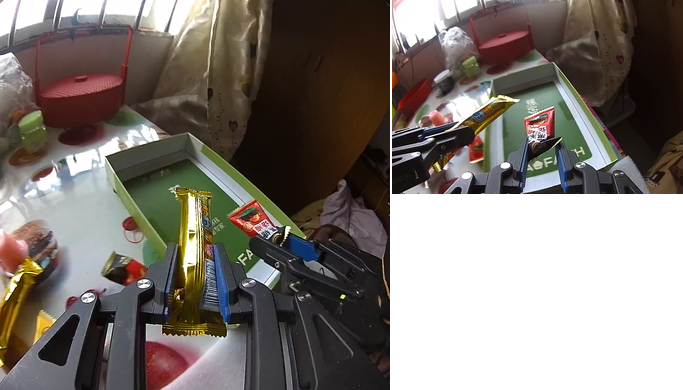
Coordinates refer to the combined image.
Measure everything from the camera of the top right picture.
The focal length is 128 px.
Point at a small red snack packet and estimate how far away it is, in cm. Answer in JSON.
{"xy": [540, 124], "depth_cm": 12.5}
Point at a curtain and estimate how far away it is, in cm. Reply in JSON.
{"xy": [599, 39], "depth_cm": 44.5}
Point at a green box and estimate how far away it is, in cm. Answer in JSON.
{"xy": [562, 130], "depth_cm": 18.6}
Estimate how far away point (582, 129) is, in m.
0.18
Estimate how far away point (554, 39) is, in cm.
63.5
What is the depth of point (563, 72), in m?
0.60
